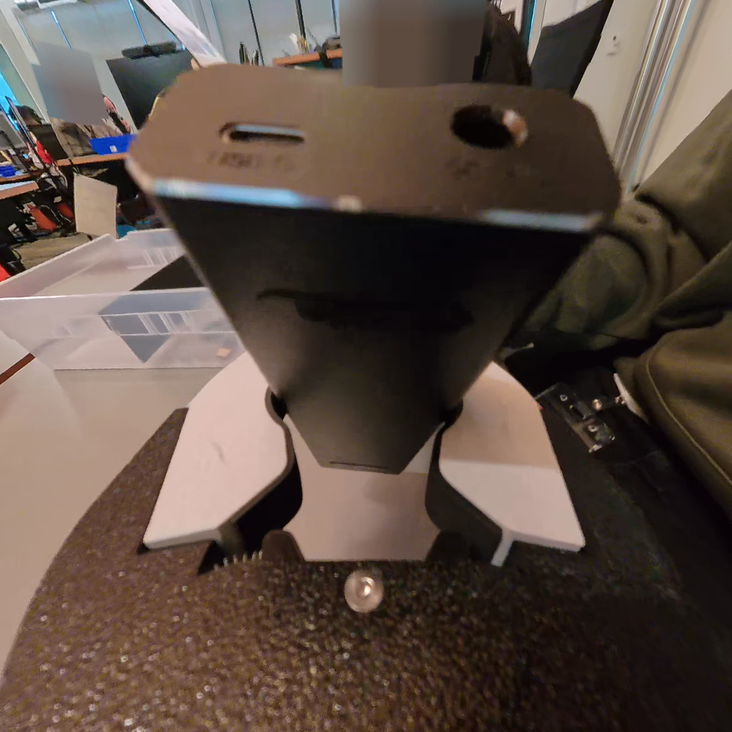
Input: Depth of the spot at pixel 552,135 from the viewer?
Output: about 3.7 cm
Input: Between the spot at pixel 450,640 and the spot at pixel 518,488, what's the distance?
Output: about 3.4 cm
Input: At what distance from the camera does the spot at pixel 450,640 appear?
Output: about 4.4 cm
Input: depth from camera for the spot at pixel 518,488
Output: about 6.8 cm
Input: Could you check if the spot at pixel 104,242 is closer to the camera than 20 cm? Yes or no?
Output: no
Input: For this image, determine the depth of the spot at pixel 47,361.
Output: about 39.1 cm
